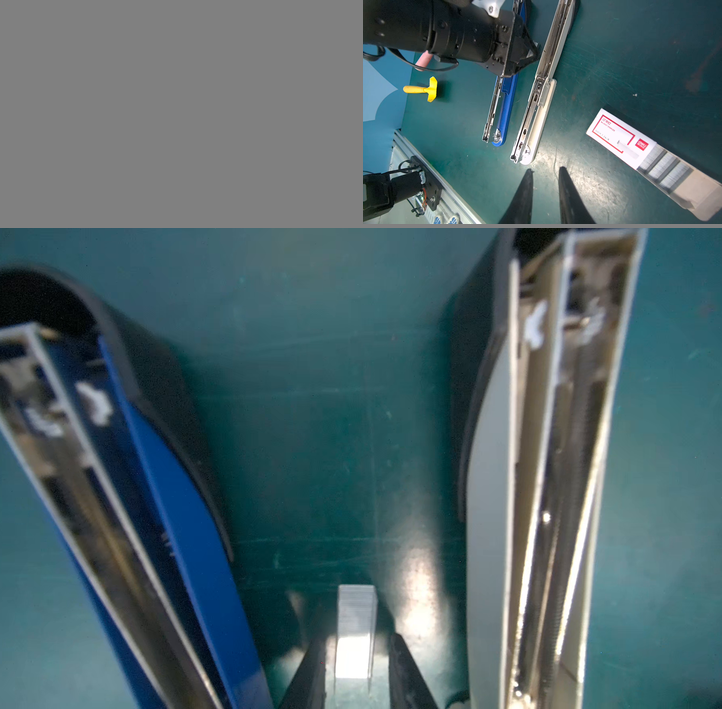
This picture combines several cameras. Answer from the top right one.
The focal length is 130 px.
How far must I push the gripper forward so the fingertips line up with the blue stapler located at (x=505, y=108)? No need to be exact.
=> Roughly 16 cm.
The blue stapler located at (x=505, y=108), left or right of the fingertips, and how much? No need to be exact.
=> My estimate is 7 cm to the left.
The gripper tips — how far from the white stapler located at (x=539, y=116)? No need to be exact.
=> The gap is 12 cm.
